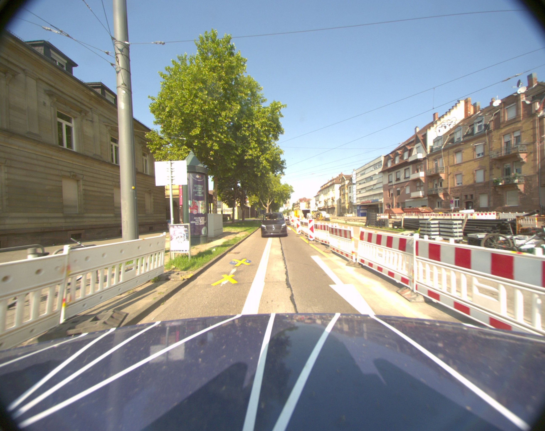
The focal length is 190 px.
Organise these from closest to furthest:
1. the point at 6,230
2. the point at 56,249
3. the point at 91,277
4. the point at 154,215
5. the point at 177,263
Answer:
the point at 91,277, the point at 177,263, the point at 6,230, the point at 56,249, the point at 154,215

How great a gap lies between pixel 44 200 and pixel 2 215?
169cm

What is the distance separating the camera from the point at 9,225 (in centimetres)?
870

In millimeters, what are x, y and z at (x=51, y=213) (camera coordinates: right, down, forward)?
(-12045, -197, 10368)

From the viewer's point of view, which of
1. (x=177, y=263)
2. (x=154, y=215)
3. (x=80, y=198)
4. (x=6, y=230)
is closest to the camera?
(x=177, y=263)

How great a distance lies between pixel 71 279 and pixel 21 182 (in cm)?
1174

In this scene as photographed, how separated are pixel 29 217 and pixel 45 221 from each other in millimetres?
648

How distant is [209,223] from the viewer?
44.2 feet

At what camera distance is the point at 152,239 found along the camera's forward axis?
13372 mm

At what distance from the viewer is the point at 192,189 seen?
10364 mm

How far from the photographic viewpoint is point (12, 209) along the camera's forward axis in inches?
349

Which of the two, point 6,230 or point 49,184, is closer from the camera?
point 6,230

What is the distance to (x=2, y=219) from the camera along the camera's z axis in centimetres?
852

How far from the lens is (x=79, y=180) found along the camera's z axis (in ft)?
39.1

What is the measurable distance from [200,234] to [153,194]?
12.0 meters

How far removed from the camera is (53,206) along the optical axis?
34.2ft

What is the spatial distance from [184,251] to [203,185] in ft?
19.5

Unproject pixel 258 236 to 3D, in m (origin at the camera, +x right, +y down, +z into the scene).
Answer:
(-1.23, 1.58, 15.85)

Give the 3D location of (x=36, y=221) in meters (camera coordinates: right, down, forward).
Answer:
(-12.00, 0.20, 9.68)

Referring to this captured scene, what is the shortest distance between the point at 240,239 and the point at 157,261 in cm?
890

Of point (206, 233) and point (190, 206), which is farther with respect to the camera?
point (206, 233)

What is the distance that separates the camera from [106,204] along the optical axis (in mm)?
13736

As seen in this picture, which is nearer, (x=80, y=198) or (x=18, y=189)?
(x=18, y=189)
